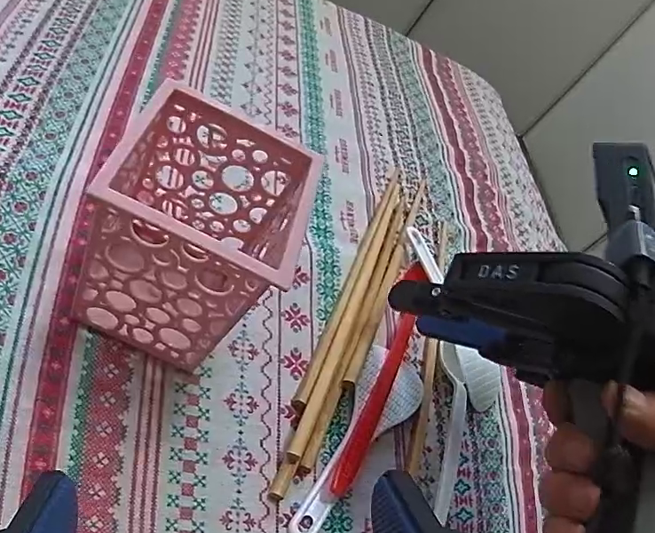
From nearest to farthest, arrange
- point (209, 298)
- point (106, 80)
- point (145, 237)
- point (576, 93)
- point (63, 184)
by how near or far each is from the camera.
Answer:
point (145, 237), point (209, 298), point (63, 184), point (106, 80), point (576, 93)

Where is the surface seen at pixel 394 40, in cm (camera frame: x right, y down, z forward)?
(9.0, -27.6, 62.5)

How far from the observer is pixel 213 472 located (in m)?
0.24

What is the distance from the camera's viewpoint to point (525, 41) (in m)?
1.07

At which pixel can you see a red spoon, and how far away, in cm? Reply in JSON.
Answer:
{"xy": [379, 389], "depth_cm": 30.4}

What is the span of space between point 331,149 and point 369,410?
0.22 m

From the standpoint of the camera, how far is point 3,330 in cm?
22.1

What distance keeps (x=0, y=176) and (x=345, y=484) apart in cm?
25.2

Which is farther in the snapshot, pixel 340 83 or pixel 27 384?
pixel 340 83

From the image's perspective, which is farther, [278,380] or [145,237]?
[278,380]

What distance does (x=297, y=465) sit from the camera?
0.26 m

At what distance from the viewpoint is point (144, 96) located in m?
0.36

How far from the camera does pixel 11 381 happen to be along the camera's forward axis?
0.21 meters

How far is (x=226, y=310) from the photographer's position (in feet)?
0.70

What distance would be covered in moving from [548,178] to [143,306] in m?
1.17

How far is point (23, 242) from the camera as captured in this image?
25.0 centimetres

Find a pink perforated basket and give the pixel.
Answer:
[197, 234]

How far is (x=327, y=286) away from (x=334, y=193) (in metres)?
0.09

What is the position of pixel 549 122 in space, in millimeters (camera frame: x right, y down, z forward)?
(546, -357, 1219)
